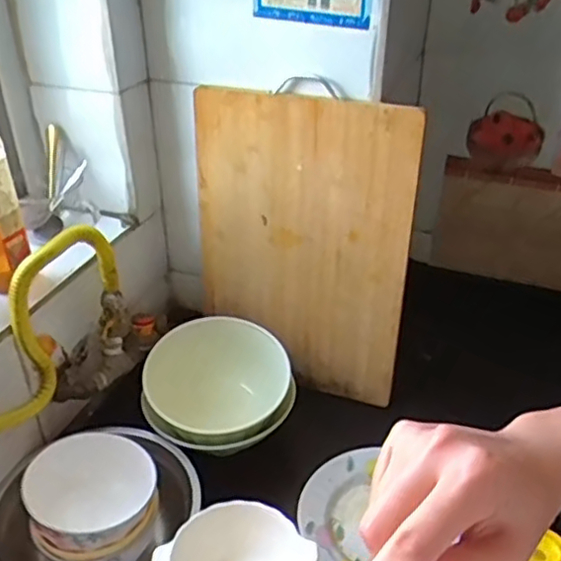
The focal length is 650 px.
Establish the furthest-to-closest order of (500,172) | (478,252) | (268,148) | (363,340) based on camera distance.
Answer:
(478,252) → (500,172) → (363,340) → (268,148)

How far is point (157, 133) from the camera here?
0.93 m

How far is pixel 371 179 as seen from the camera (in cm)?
81.8

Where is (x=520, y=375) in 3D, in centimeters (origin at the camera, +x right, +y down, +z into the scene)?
(41.6, 16.5, 111.8)

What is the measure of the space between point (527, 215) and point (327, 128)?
0.49m

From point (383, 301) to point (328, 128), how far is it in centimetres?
24.8

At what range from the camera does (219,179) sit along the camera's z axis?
897 mm

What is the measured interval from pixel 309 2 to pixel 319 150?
6.77 inches

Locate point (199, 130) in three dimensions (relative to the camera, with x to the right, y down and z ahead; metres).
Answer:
(-0.111, -0.203, 0.884)

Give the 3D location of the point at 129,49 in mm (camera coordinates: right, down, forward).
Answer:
(-192, -294, 833)

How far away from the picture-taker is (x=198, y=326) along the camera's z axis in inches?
36.15

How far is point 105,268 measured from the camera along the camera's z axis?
804 mm

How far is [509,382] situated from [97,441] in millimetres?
711

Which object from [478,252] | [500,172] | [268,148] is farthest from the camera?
[478,252]

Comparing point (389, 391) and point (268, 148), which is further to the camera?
point (389, 391)

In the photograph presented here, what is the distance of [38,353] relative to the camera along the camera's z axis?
71.4 cm

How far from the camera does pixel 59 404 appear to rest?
814mm

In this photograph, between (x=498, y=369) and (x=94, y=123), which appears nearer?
(x=94, y=123)

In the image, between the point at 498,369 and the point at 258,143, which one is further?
the point at 498,369

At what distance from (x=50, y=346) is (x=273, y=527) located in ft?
1.15

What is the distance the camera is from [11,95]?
2.801 feet

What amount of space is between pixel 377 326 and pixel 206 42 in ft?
1.49

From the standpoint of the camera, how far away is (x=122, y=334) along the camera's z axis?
922mm
